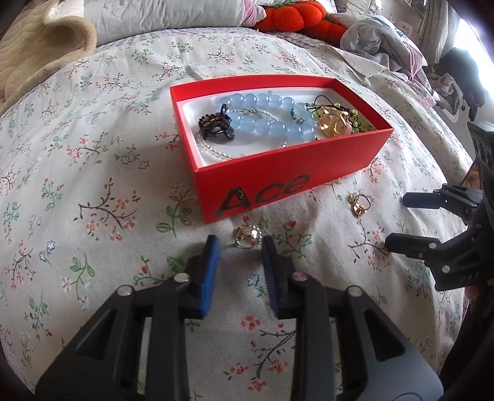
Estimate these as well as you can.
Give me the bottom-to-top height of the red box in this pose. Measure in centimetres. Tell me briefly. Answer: It's 6.1 cm tall.
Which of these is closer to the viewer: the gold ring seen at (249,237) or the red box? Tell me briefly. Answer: The red box is closest.
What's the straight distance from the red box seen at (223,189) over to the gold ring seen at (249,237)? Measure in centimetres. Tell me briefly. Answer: About 4.5 cm.
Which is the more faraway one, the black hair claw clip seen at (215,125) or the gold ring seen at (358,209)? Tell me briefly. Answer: the gold ring
